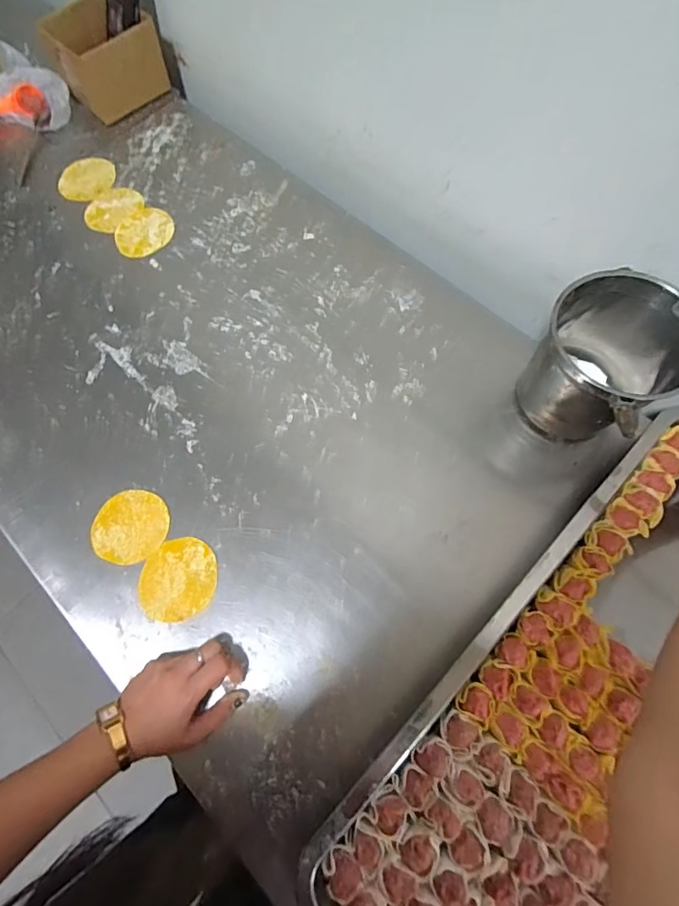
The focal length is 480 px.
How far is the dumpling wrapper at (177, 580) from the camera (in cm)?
51.4
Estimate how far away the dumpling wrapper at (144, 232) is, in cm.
71.0
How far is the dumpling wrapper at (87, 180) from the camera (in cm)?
74.6
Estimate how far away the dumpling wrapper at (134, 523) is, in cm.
54.1
